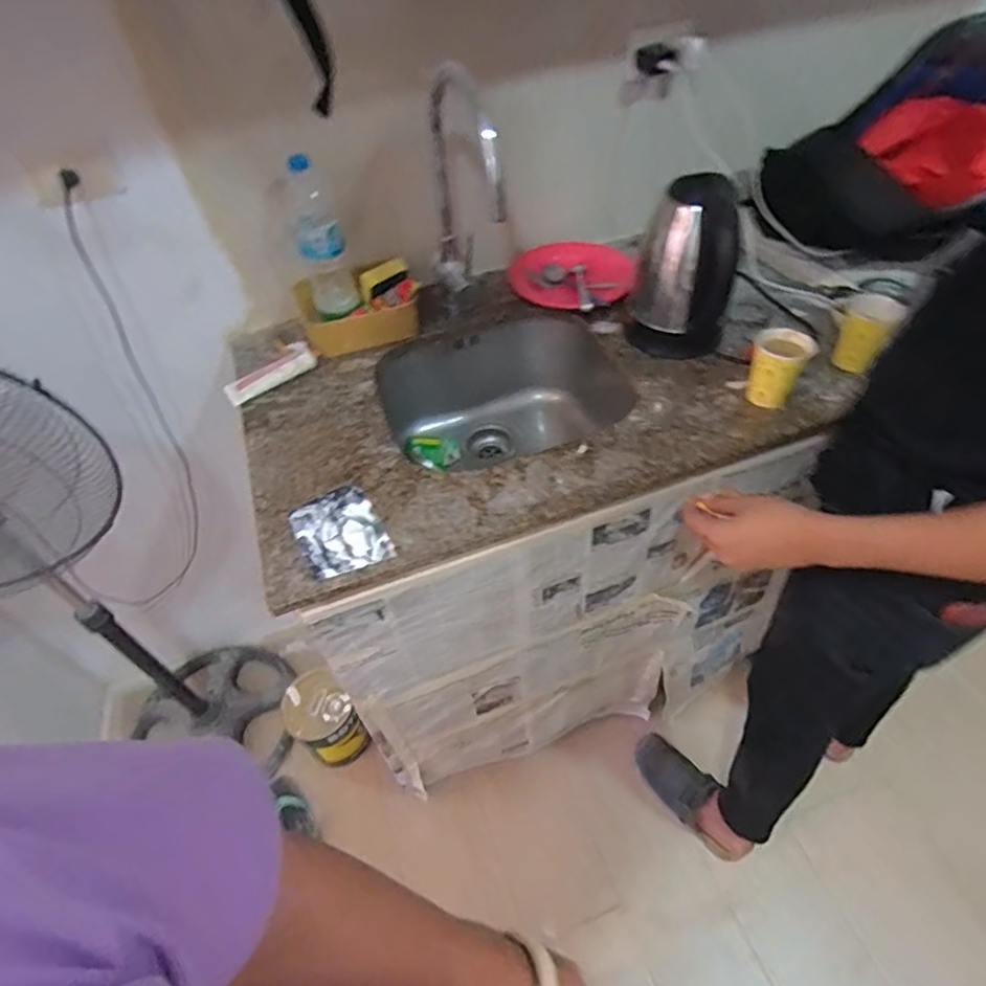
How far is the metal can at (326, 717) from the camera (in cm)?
139.5
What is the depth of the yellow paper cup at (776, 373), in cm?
83.0
